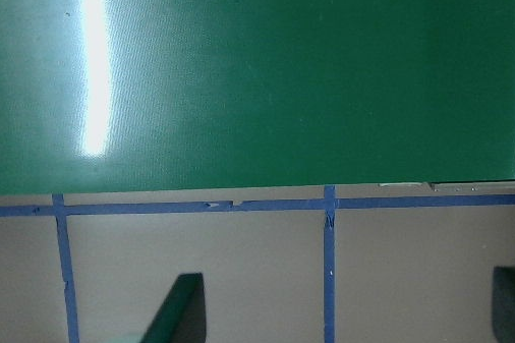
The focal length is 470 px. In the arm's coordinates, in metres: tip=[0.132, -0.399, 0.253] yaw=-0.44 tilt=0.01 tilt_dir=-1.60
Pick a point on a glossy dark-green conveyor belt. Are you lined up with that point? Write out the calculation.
Glossy dark-green conveyor belt: at (391, 78)
Going straight down, the gripper lands at: (325, 156)
Gap right in the picture ≈ 0.047 m
Gap up in the picture ≈ 0.057 m
Picture right, in the arm's axes = (cos(yaw), sin(yaw)) = (cos(-0.44), sin(-0.44)) = (0.905, -0.426)
Picture up, in the arm's axes = (-sin(yaw), cos(yaw)) = (0.426, 0.905)
Move = gap right · picture right + gap up · picture up = 0.047 · (0.905, -0.426) + 0.057 · (0.426, 0.905) = (0.067, 0.032) m
Goal = tip + move = (0.132, -0.399) + (0.067, 0.032) = (0.199, -0.367) m
Length of the move = √(0.067² + 0.032²) = 0.074 m
Lined up (within 0.02 m)? 0.074 ≥ 0.02, so no
